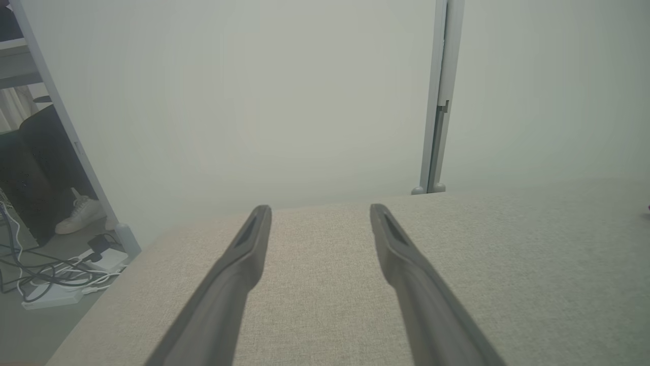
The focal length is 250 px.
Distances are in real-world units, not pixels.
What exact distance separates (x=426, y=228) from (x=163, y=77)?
689 mm

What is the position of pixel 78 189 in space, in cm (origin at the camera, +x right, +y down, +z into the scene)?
(-131.5, -2.2, 125.8)

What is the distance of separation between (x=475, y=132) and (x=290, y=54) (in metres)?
0.585

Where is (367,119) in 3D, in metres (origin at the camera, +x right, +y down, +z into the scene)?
(0.120, -0.211, 0.701)

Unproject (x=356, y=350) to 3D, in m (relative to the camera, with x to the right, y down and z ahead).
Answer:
(0.029, 0.147, 0.229)

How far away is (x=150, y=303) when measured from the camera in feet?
1.016

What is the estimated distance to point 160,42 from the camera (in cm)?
56.7

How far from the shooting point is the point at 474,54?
65.0cm

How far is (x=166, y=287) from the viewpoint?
329 mm

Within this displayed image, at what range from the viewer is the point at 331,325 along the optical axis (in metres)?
0.252

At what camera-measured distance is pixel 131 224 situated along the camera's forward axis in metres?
0.754

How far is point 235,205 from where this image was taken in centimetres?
76.3

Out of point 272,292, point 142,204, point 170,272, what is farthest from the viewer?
point 142,204

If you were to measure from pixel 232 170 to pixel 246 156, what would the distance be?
0.188 ft

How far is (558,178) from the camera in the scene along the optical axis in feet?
2.746

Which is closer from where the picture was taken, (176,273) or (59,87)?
(176,273)

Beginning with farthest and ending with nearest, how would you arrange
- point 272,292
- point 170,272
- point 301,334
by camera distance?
point 170,272, point 272,292, point 301,334

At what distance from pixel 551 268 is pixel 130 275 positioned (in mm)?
586

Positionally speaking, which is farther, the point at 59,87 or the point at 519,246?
the point at 59,87

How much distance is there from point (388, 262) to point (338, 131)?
65.4cm

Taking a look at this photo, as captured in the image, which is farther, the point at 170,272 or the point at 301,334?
the point at 170,272

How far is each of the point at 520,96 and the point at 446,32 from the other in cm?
30.2

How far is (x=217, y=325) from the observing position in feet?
0.200
